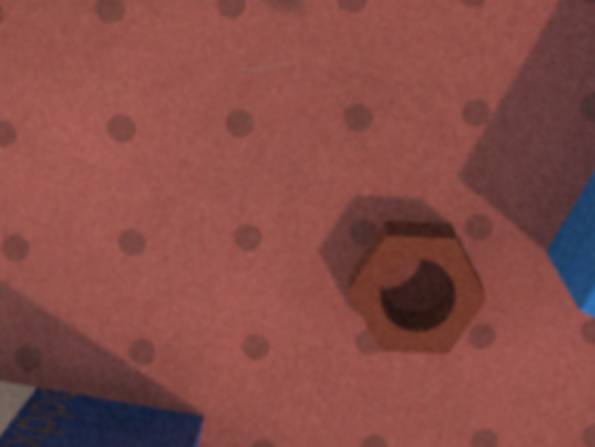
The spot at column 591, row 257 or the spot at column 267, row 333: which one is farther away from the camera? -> The spot at column 267, row 333
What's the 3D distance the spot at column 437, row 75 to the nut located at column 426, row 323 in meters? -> 0.054 metres
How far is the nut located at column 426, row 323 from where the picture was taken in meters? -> 0.240 metres
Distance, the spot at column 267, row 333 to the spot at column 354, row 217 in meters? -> 0.034 metres
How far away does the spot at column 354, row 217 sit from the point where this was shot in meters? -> 0.244 metres
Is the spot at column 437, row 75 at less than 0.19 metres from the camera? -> No
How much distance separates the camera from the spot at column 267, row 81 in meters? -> 0.238 metres
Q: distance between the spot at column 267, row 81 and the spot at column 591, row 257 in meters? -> 0.079 metres
